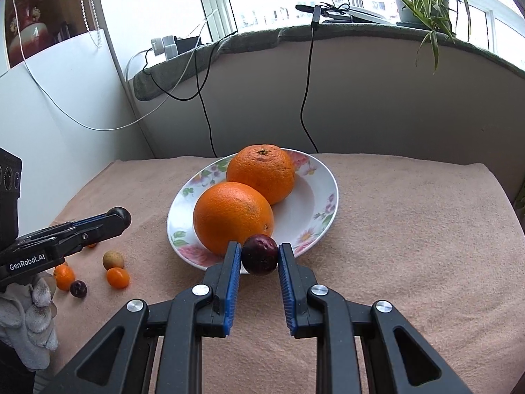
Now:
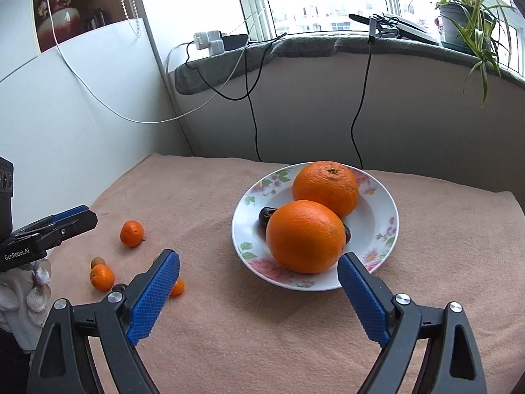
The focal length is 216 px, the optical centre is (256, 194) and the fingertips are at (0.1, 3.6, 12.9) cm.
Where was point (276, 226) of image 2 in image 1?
[197, 210]
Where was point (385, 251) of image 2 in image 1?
[321, 229]
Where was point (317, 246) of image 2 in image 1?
[234, 225]
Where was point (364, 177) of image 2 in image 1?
[304, 158]
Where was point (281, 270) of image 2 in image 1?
[208, 254]
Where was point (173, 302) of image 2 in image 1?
[120, 294]
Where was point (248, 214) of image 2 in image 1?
[186, 205]
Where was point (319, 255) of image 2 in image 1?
[237, 235]
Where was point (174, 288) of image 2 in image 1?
[120, 281]
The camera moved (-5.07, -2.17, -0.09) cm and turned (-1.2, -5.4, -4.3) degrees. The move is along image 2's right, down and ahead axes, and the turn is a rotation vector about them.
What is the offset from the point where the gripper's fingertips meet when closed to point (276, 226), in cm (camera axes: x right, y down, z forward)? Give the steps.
Same point in image 1: (197, 210)
Lens distortion: small
With the camera's turn undone = (197, 210) rotated by (1.2, 5.4, 4.3) degrees = (218, 202)
Parallax in x = 218 - 276 = -58 px
Pixels from centre = 218 - 256 = -38 px
Depth = (focal length * move right - pixels from centre * move ahead) / parallax = (216 * (-5.07) - (-38) * (-0.09)) / (-58) = (-1095.12 - 3.42) / (-58) = -1098.54 / (-58) = 18.9 cm
Right of the camera = (x - centre x) * depth / focal length = (276 - 256) * 18.9 / 216 = 1.8 cm
Down from the camera = (y - centre y) * depth / focal length = (226 - 194) * 18.9 / 216 = 2.8 cm
Offset = (right, down, depth) - fingertips = (1.8, 2.8, 18.9) - (0.1, 3.6, 12.9) = (1.7, -0.8, 6.0) cm
If I closed now, would that point be between the fingertips? no
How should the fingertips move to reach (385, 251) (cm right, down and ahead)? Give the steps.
Same point in image 1: (321, 229)
Lens distortion: too large to triangulate
Depth by eye: about 16.6 cm
Right of the camera: about 11.7 cm
Down from the camera: about 5.1 cm
Offset = (right, down, depth) - fingertips = (11.7, 5.1, 16.6) - (0.1, 3.6, 12.9) = (11.6, 1.5, 3.7) cm
If I closed now, would that point be between the fingertips? no
